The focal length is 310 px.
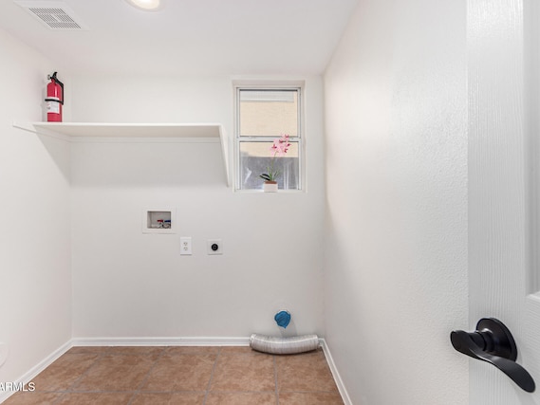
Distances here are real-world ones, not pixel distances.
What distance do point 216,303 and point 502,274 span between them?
2.22 metres

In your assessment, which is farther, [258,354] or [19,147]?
[258,354]

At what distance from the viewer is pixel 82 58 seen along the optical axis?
211 cm

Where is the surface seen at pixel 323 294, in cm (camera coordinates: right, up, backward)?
(42, -73, -243)

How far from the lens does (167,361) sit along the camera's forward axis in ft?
7.14

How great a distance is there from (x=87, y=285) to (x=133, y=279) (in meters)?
0.36

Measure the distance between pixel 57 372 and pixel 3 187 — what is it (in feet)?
4.14

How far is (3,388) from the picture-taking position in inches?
69.6

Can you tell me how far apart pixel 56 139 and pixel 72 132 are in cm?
12

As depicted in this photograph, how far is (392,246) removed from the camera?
1136mm

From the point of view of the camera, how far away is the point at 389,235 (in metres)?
1.16

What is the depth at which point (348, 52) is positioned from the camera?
5.44 ft

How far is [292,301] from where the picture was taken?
7.96ft

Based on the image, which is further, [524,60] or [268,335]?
[268,335]

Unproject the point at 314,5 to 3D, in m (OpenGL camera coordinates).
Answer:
(0.22, 0.98, -1.52)

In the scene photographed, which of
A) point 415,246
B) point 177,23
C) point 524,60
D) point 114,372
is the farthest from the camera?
point 114,372

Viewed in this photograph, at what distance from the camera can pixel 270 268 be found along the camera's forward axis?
2.43m

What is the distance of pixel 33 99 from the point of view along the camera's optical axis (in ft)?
6.63

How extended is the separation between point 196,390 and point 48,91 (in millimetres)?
2166

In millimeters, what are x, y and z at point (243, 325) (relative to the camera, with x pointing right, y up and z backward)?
(-209, -974, -2425)

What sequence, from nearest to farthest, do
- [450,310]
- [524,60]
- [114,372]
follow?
[524,60]
[450,310]
[114,372]

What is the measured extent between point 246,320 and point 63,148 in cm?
191

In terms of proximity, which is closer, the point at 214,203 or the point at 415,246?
the point at 415,246
